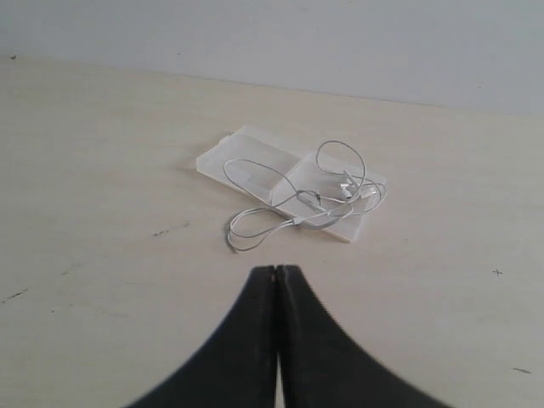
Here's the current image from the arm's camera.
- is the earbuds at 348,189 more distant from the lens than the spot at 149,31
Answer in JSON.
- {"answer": false}
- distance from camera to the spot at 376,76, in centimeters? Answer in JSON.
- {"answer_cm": 67.8}
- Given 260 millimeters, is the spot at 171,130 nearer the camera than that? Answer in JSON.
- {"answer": false}
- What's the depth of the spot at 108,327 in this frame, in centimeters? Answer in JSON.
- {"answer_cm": 29.0}
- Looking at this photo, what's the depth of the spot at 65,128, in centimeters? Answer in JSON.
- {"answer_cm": 48.0}
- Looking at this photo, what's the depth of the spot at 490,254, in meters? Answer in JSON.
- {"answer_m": 0.421}
